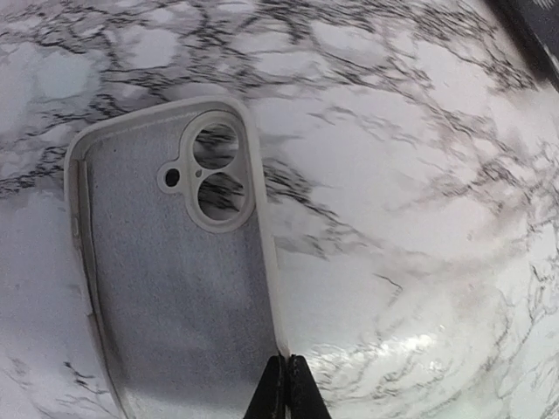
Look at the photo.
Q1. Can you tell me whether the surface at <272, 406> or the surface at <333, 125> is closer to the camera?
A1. The surface at <272, 406>.

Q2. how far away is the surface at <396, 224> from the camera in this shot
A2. About 0.126 m.

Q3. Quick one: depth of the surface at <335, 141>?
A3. About 0.120 m.

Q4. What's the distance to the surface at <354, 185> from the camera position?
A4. About 0.122 m.

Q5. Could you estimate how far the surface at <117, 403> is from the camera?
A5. About 0.102 m.

